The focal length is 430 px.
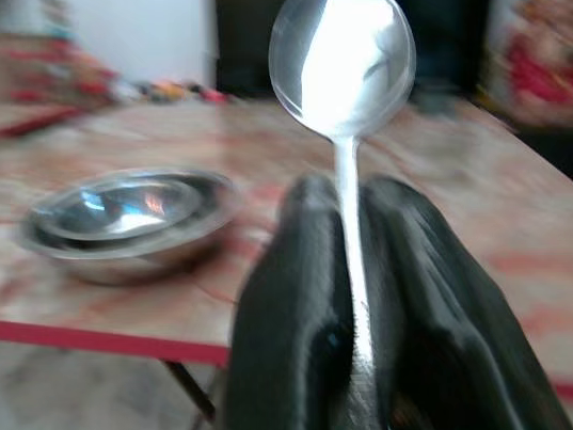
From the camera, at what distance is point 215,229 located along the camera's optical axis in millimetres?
330

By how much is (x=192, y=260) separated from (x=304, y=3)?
24.8cm

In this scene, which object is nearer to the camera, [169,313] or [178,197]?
[169,313]

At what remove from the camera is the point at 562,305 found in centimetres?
29.5

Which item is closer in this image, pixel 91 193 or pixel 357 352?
pixel 357 352

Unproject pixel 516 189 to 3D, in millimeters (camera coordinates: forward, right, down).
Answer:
(512, 273, -30)

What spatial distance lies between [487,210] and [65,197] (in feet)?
1.352

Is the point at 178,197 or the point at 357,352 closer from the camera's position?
the point at 357,352

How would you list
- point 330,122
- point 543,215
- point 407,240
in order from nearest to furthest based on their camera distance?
point 407,240
point 330,122
point 543,215

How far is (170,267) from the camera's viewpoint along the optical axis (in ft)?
1.063

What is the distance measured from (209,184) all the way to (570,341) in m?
0.293

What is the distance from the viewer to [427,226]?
71 millimetres

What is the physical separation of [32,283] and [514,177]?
1.795 feet

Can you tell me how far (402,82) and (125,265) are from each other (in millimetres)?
246

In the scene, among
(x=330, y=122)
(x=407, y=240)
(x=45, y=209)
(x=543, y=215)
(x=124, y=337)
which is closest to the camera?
(x=407, y=240)

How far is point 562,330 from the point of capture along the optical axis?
0.886 ft

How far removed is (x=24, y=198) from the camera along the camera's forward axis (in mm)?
505

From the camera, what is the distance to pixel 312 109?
0.396 ft

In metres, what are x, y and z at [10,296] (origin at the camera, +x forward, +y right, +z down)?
(0.315, -0.203, 0.060)

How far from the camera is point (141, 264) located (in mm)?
307

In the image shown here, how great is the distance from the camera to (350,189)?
0.107 m

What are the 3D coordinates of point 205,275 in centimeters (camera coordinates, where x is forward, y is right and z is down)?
(33.0, -6.2, 4.6)

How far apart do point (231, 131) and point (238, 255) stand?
56.2 centimetres
